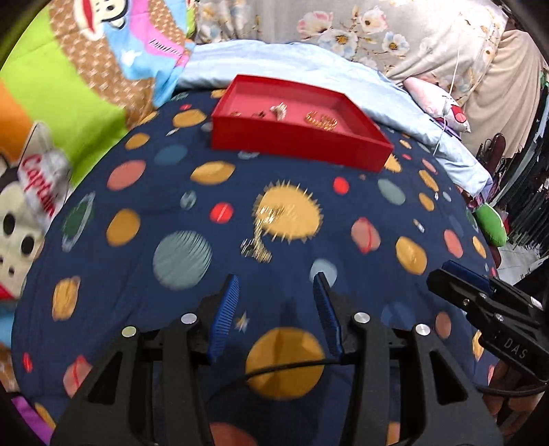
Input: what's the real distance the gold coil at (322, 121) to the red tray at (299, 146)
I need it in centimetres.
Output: 16.0cm
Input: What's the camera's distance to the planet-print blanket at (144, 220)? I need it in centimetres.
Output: 16.7cm
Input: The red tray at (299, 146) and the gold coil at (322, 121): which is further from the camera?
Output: The gold coil
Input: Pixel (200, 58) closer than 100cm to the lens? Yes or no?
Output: Yes
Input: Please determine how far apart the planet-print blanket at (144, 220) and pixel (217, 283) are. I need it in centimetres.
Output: 9.2cm
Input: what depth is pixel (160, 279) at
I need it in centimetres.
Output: 14.0cm
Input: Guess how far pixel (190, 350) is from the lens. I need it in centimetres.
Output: 6.1cm
